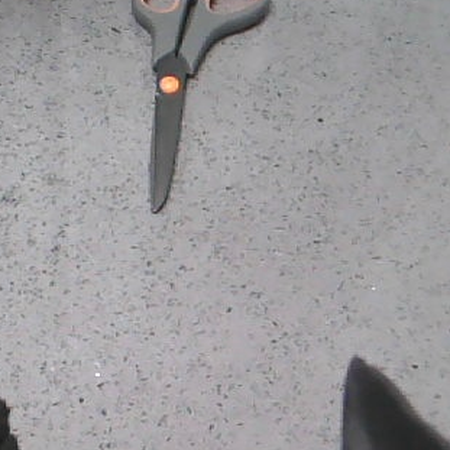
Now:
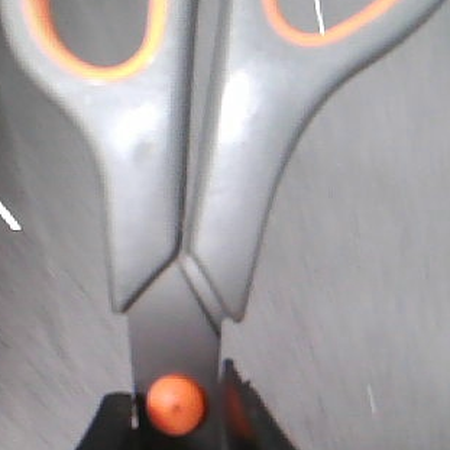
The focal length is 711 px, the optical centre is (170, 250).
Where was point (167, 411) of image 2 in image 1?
moved
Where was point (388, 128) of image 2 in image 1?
out of view
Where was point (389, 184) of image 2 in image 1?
out of view
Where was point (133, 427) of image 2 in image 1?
on the gripper
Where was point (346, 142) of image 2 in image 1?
out of view
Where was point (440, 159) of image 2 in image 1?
out of view
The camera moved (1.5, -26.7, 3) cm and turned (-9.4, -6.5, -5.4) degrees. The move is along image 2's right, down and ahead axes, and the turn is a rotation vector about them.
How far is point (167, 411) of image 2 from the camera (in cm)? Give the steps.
Match in image 1: it moved, so can't triangulate
Estimated depth ≈ 10.1 cm
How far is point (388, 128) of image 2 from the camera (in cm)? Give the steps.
Match in image 1: out of view, so can't triangulate
Estimated depth ≈ 42.2 cm
